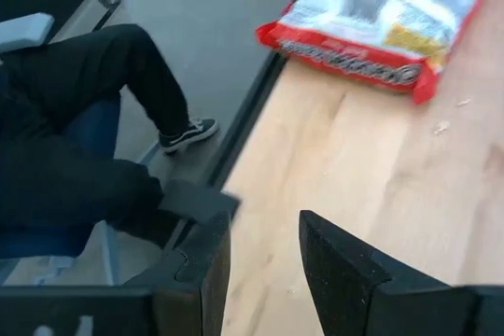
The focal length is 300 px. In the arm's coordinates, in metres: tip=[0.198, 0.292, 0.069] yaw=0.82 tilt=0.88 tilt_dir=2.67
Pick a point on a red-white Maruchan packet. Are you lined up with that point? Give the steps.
Red-white Maruchan packet: at (382, 42)
Where the gripper would land if lowered vertically: (301, 263)
Error right in the picture: about 0.069 m
Error up in the picture: about 0.129 m
Picture right, in the arm's axes = (cos(yaw), sin(yaw)) = (cos(0.82), sin(0.82)) = (0.682, 0.731)
Picture up, in the arm's axes = (-sin(yaw), cos(yaw)) = (-0.731, 0.682)
Move = error right * picture right + error up * picture up = 0.069 * (0.682, 0.731) + 0.129 * (-0.731, 0.682) = (-0.047, 0.138) m
New position = tip + move = (0.198, 0.292) + (-0.047, 0.138) = (0.151, 0.430) m
Length of the move = sqrt((-0.047)^2 + 0.138^2) = 0.146 m
Lined up (within 0.02 m)? 0.146 >= 0.02, so no
